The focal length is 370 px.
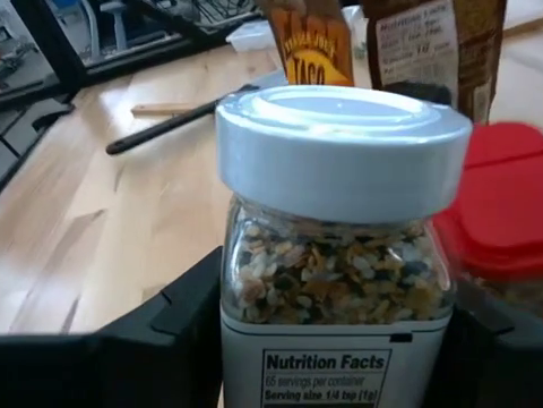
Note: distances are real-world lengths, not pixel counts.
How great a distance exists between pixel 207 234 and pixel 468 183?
177 mm

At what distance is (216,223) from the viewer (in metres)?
0.26

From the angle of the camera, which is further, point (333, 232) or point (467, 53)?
point (467, 53)

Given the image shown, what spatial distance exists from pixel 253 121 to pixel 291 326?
0.117ft

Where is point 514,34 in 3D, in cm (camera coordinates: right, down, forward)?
(25.0, -17.4, 37.2)

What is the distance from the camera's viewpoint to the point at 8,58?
3603mm

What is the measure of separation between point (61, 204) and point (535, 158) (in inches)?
13.97

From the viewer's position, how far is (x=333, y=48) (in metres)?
0.19

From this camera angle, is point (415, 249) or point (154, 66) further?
point (154, 66)

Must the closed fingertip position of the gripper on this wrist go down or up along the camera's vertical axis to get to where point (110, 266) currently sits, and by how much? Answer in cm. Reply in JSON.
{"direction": "down", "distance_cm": 2.4}

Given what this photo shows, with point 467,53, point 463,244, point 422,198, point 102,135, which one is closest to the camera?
point 422,198

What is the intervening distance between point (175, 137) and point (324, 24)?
23.7 cm

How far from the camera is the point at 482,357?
6.2 centimetres

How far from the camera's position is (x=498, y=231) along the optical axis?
97 mm

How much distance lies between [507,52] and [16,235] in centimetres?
47.7

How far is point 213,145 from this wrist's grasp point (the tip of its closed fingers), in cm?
26.3

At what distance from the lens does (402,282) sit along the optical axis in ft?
0.21

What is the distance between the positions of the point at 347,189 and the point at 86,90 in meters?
0.67

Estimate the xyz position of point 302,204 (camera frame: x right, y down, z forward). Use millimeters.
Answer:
(5, 0, 61)

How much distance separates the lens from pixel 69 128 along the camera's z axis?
1.618ft

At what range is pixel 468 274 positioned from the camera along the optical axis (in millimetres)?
100

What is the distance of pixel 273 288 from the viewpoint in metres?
0.06

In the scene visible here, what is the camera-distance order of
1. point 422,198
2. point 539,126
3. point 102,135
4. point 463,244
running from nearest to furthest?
point 422,198, point 463,244, point 539,126, point 102,135

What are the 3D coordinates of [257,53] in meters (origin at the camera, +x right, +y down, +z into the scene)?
(-0.020, -0.217, 0.537)

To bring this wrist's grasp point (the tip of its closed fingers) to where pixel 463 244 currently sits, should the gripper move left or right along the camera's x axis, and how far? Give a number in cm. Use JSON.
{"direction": "right", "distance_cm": 4.0}

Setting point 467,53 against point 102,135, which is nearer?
point 467,53

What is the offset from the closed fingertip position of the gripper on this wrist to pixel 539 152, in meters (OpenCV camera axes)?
(0.074, -0.036, 0.008)
